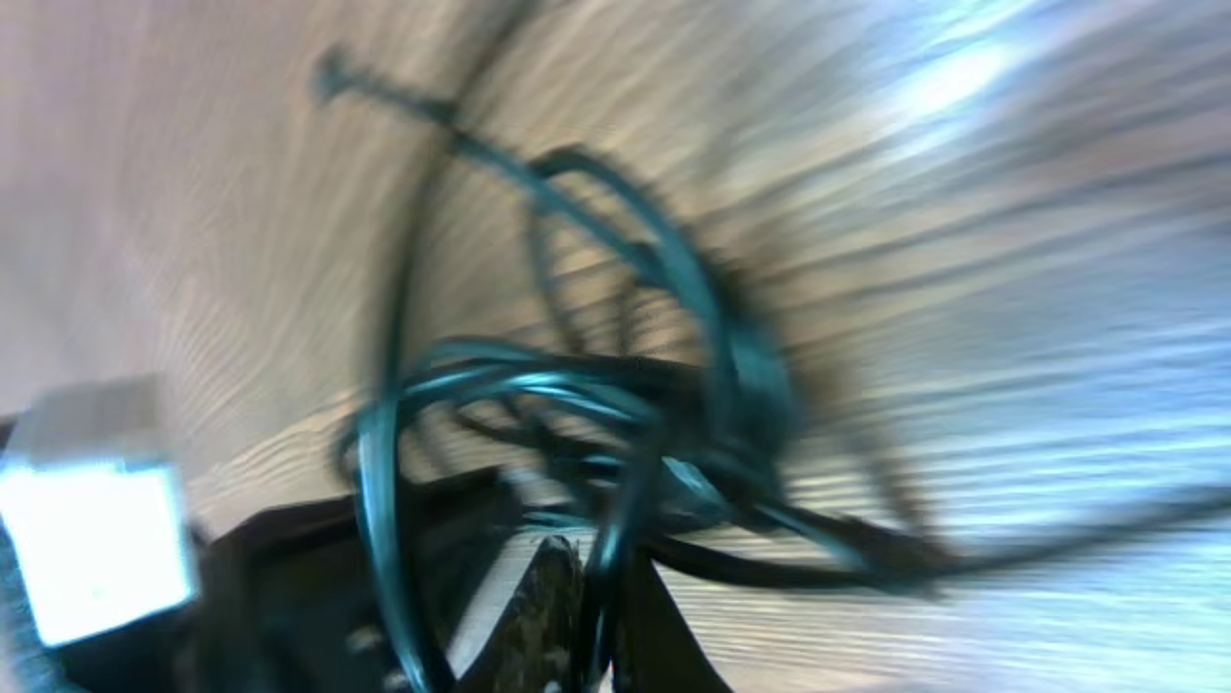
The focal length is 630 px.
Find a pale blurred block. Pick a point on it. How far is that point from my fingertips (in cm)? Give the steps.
Where the fingertips would meet: at (608, 572), depth ≈ 9.5 cm
Pale blurred block: at (87, 520), depth ≈ 12.2 cm
Ahead = object depth - fingertip depth = 12.2 - 9.5 = 2.7 cm
Right of the fingertips ≈ -10.3 cm
Down from the fingertips ≈ 0.0 cm
Distance = √(ahead² + right² + down²) = √(2.7² + (-10.3)² + 0.0²) = 10.6 cm
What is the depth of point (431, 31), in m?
0.203
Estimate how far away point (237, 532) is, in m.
0.178
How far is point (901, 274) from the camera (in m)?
0.146
